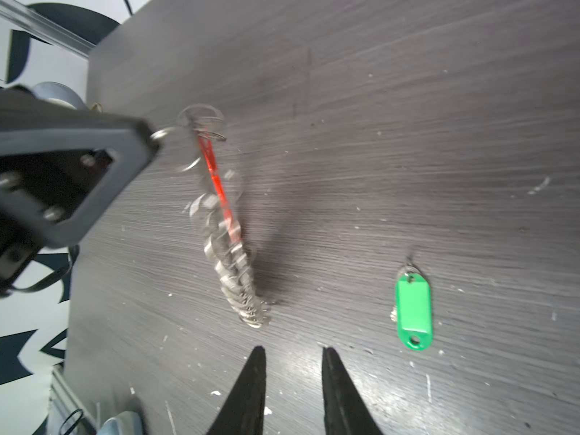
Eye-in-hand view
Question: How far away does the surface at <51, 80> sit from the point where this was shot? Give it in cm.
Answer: 58 cm

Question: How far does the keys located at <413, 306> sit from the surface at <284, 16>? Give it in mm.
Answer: 285 mm

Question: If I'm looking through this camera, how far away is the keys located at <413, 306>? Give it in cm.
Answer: 17 cm

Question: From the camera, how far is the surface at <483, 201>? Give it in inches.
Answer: 6 in

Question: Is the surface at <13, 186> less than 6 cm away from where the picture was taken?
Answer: no

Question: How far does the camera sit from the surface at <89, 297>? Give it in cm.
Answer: 50 cm

